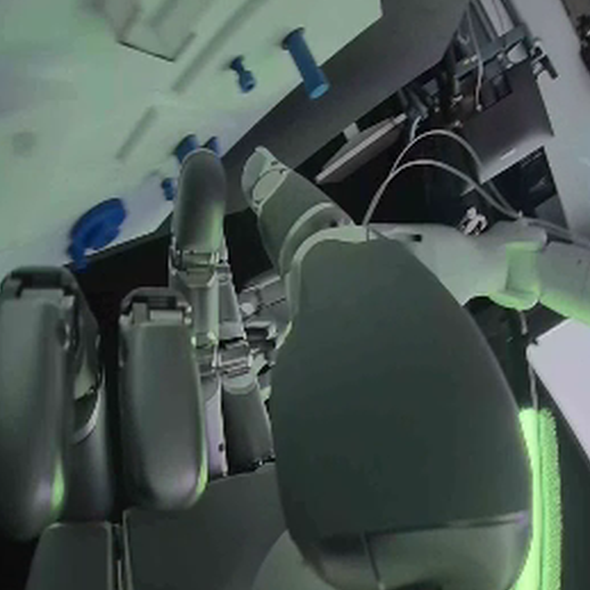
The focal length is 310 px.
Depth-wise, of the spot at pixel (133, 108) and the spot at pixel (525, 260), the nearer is the spot at pixel (133, 108).
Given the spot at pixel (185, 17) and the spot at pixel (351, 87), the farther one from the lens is the spot at pixel (351, 87).
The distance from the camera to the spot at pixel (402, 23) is 31.6 cm.
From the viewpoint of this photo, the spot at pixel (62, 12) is 8.4 cm away.
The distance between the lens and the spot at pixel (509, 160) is 123.2 cm.
